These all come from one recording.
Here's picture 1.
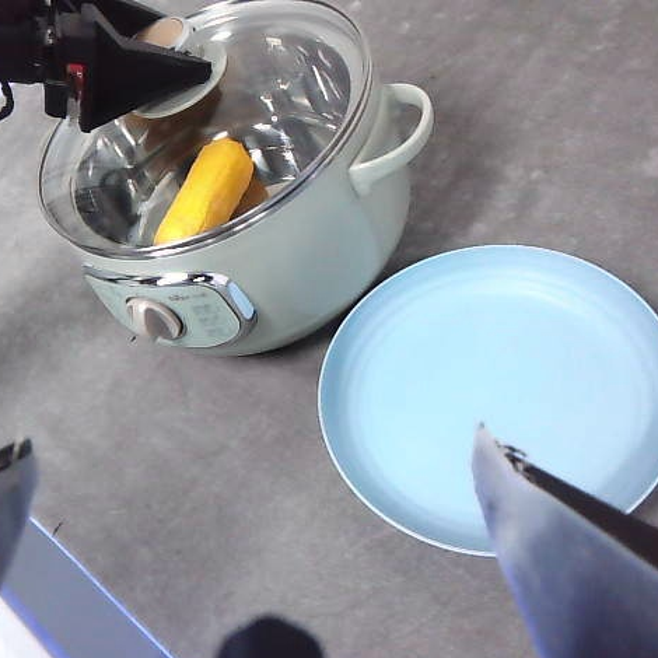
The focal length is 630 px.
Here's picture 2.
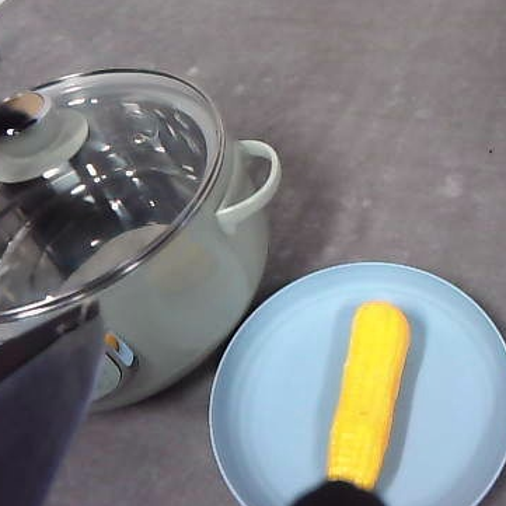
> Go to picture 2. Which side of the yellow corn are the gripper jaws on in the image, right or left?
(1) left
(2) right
(1) left
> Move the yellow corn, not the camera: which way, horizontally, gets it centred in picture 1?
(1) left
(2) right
(2) right
